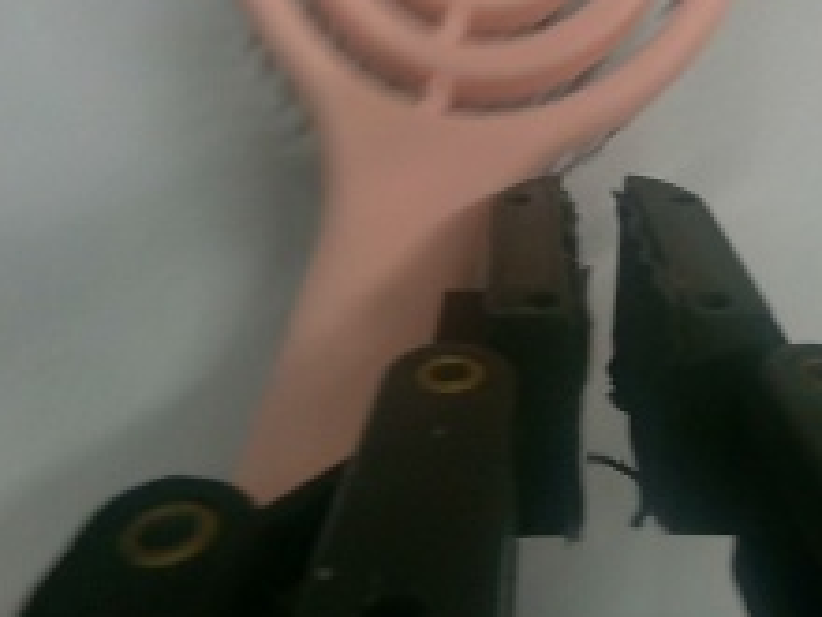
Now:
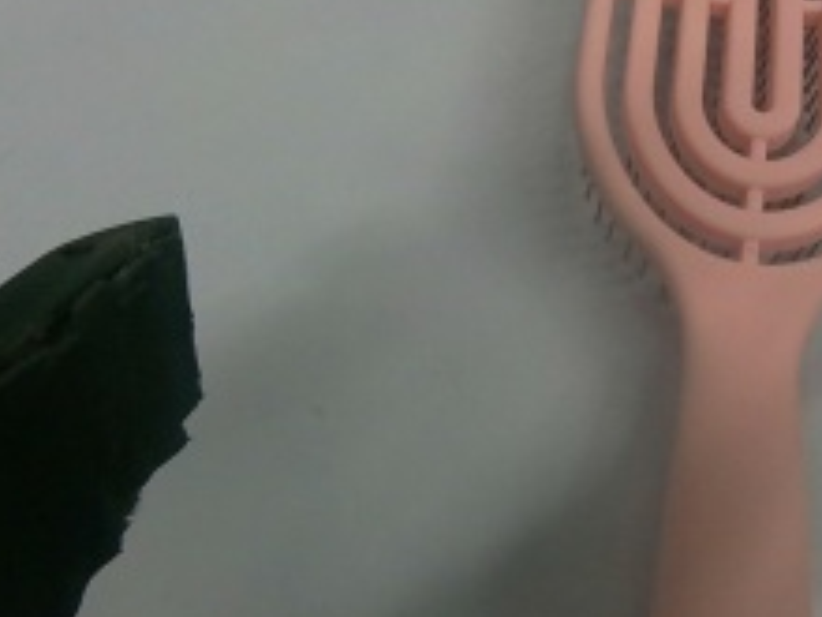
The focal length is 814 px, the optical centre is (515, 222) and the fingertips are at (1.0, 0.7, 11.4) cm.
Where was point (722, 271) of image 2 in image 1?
[393, 115]
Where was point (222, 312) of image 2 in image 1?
out of view
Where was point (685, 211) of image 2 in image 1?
[357, 30]
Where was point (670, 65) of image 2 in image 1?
out of view
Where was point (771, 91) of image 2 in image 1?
out of view
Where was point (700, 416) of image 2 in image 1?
[325, 304]
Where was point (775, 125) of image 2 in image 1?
out of view
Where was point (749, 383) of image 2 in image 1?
[403, 264]
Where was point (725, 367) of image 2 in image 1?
[374, 242]
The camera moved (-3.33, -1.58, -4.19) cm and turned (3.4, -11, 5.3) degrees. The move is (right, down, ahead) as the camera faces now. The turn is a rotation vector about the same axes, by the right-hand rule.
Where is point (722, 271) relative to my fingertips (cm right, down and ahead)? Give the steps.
In image 1: (393, 115)
Lens distortion: small
With the camera's turn undone = (393, 115) rotated by (-3.4, 11, -5.3) degrees = (543, 169)
Shift in x = 543 − 722 = -179 px
Pixels from centre = 543 − 515 = 28 px
Depth = (focal length × move right − pixels from centre × move ahead) / shift = (814 × (-3.33) − 28 × (-4.19)) / (-179) = (-2710.62 − (-117.32)) / (-179) = -2593.3 / (-179) = 14.5 cm
Right of the camera = (x − centre x) × depth / focal length = (722 − 515) × 14.5 / 814 = 3.7 cm
Down from the camera = (y − centre y) × depth / focal length = (271 − 222) × 14.5 / 814 = 0.9 cm
Offset = (right, down, depth) − fingertips = (3.7, 0.9, 14.5) − (1.0, 0.7, 11.4) = (2.7, 0.2, 3.1) cm
Between the fingers? no
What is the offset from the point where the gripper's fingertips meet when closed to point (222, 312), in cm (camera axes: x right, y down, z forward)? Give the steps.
In image 1: out of view, so can't triangulate
Estimated depth ≈ 17.4 cm
Right of the camera = (x − centre x) × depth / focal length = (222 − 515) × 17.4 / 814 = -6.3 cm
Down from the camera = (y − centre y) × depth / focal length = (312 − 222) × 17.4 / 814 = 1.9 cm
Offset = (right, down, depth) − fingertips = (-6.3, 1.9, 17.4) − (1.0, 0.7, 11.4) = (-7.3, 1.2, 6.0) cm
Between the fingers? no
